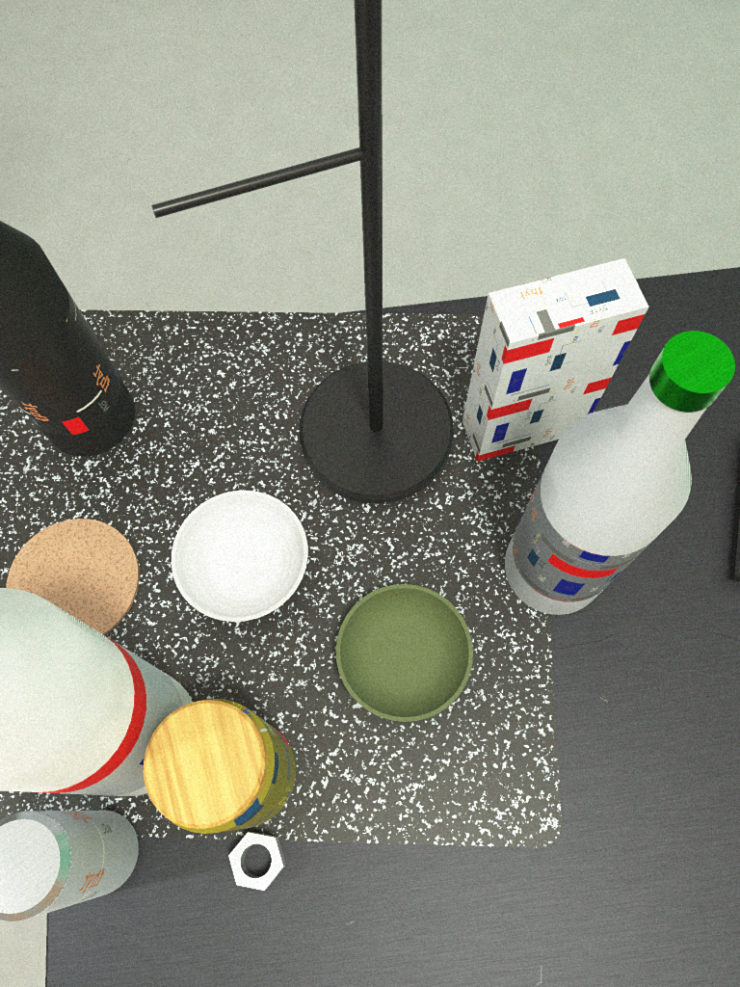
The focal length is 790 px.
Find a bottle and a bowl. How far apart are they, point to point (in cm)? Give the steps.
Bottle: at (615, 481), depth ≈ 40.1 cm
Bowl: at (239, 555), depth ≈ 61.3 cm
Offset across the image ≈ 23.1 cm
Depth offset = 61.3 − 40.1 = 21.2 cm
Straight-line distance = √(offset across the image² + depth offset²) = √(23.1² + 21.2²) = 31.4 cm
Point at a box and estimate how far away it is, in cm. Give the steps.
Position in the image: (548, 355)
Edge pixels: (470, 380), (633, 336)
Span in the image = √((633 − 470)² + (380 − 336)²) = 169 px
Physical span ≈ 11.9 cm
Distance from the camera = focal length × physical span ÷ span in the image = 790 × 11.9 ÷ 169 = 55.6 cm
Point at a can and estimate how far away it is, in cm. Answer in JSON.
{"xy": [62, 859], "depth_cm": 41.8}
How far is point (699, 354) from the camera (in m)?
0.332
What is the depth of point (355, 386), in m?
0.655
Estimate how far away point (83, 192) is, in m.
1.803
